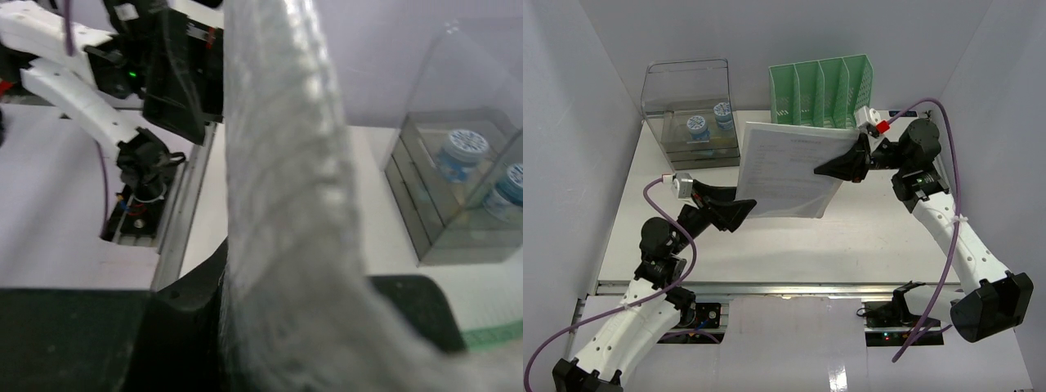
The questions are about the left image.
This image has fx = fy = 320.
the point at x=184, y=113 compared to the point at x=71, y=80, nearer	point at x=184, y=113
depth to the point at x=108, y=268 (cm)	55.0
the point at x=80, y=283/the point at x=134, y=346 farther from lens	point at x=80, y=283
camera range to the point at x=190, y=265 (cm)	55.9
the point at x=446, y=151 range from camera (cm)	52.2
